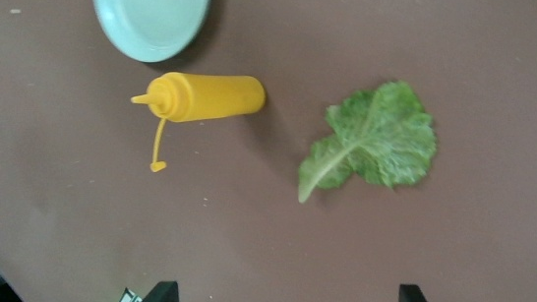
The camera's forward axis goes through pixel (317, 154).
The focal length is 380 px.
1. In the camera frame (x right, y down, z forward), what are the coordinates of the mustard bottle if the origin is placed at the point where the gripper's fingertips meet? Use millimeters.
[-103, -115, 215]
2. xyz of the lettuce leaf relative to the camera, in millimeters, axes x right, y down, z forward.
[59, -9, 409]
